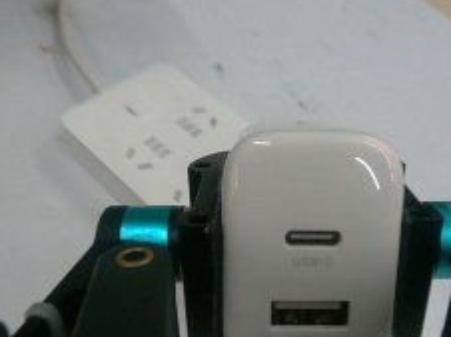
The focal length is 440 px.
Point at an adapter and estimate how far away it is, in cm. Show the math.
Pixel: (312, 180)
Opposite edges: (224, 270), (396, 270)
Apparent size = 396 - 224 = 172 px
True size ≈ 3.4 cm
Depth = focal length * true size / apparent size = 440 * 3.4 / 172 = 8.7 cm
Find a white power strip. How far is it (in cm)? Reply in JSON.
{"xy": [146, 126], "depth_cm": 26.9}
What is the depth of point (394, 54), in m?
0.39
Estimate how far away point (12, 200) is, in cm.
26.4
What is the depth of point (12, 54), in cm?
34.0
